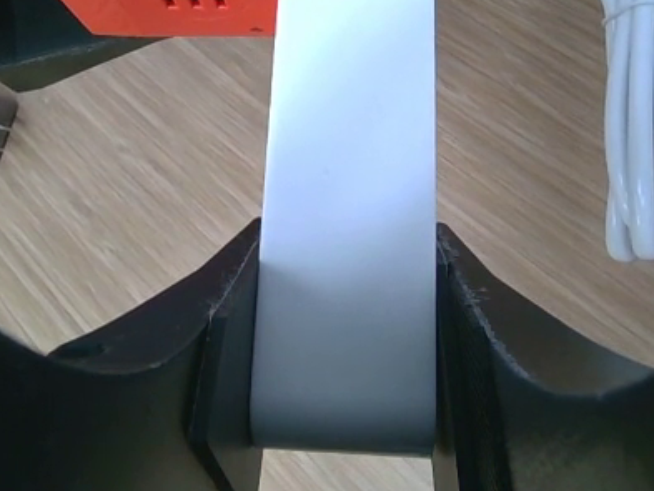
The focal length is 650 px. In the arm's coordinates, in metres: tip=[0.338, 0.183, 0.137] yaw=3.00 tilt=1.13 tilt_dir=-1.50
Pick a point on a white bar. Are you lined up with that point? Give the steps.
White bar: at (345, 335)
Where the gripper would land, going straight down: (348, 242)
Gap right in the picture ≈ 0.016 m
Gap up in the picture ≈ -0.019 m
Picture right, in the arm's axes = (cos(yaw), sin(yaw)) = (cos(3.00), sin(3.00)) = (-0.990, 0.141)
Picture up, in the arm's axes = (-sin(yaw), cos(yaw)) = (-0.141, -0.990)
Move = gap right · picture right + gap up · picture up = 0.016 · (-0.990, 0.141) + (-0.019) · (-0.141, -0.990) = (-0.013, 0.021) m
New position = tip + move = (0.338, 0.183) + (-0.013, 0.021) = (0.325, 0.204) m
Distance to move = √((-0.013)² + 0.021²) = 0.025 m
Lined up (within 0.02 m)? 0.025 ≥ 0.02, so no
